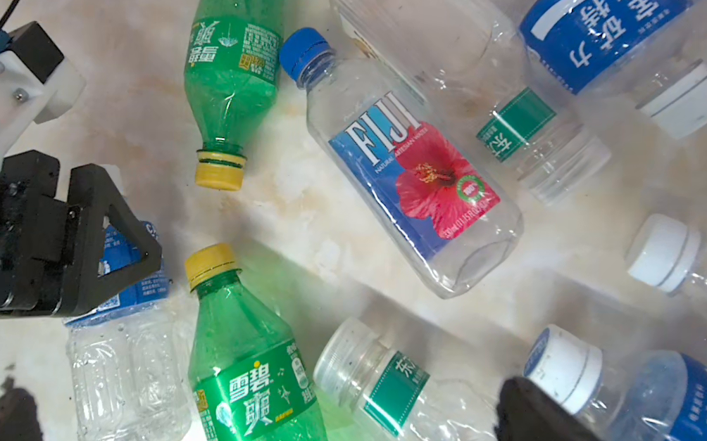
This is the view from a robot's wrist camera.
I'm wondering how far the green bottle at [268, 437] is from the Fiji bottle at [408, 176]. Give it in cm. About 13.8 cm.
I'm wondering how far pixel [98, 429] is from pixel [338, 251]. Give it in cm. About 16.1 cm.
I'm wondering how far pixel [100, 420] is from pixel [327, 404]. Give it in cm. About 12.7 cm.
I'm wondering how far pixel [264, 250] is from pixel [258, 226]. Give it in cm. About 1.5 cm.
